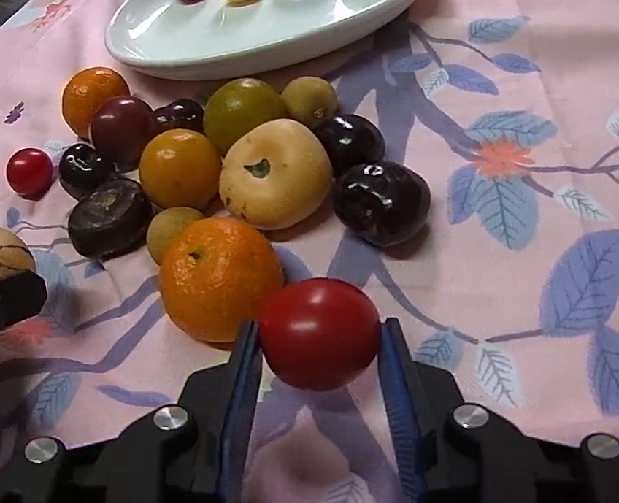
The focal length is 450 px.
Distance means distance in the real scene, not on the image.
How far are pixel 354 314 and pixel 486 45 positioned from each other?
0.644 feet

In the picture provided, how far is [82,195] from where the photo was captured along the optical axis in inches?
8.37

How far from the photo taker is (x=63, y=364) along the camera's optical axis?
6.05 inches

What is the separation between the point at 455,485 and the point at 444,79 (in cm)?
20.8

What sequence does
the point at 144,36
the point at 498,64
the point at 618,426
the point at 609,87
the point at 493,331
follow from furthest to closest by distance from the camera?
the point at 144,36, the point at 498,64, the point at 609,87, the point at 493,331, the point at 618,426

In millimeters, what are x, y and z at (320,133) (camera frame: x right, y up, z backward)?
(4, 50, -185)

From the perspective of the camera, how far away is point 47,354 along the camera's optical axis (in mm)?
160

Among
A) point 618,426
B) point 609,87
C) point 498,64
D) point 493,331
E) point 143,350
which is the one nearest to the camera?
point 618,426

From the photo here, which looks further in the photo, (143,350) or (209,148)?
(209,148)

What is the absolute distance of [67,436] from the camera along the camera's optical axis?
129mm

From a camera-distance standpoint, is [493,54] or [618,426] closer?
[618,426]

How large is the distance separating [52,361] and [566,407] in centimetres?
18.4

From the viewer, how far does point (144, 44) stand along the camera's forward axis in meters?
0.30

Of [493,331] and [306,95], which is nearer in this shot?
[493,331]

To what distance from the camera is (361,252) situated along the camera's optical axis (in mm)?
173

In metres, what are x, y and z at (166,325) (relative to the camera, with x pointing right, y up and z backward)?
(-0.055, -0.029, -0.168)

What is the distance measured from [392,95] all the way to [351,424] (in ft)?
0.54

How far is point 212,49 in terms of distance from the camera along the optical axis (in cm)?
28.2

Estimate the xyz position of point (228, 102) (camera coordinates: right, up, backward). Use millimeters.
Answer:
(-37, 66, -191)

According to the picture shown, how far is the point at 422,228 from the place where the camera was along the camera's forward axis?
0.17 metres

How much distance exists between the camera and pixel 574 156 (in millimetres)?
167

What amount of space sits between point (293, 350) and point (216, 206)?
10.9 centimetres
